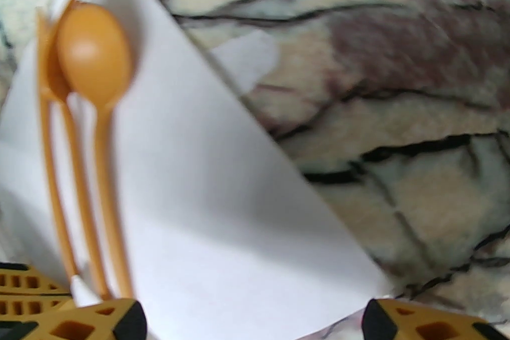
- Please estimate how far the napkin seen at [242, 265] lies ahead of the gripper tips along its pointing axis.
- ~26 mm
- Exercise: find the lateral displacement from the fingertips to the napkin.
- 8 mm left
